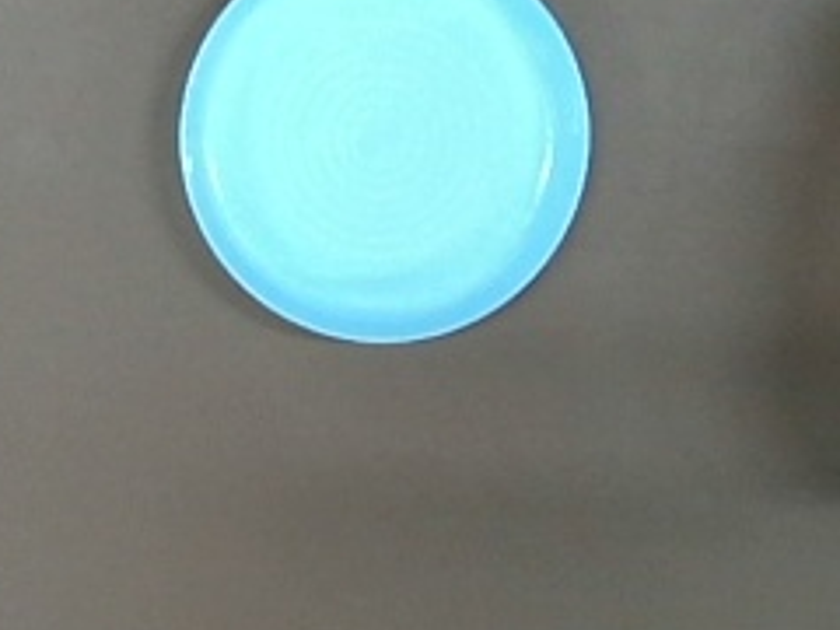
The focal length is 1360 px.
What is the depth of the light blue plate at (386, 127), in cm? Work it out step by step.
True span ≈ 18.7 cm
Edge pixels: (180, 136), (589, 136)
Span in pixels = 589 - 180 = 409 px
Distance from the camera = focal length * true span / span in pixels = 1360 * 18.7 / 409 = 62.2 cm
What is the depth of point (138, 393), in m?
0.64
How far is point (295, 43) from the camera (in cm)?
62.3
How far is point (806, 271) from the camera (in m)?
0.64
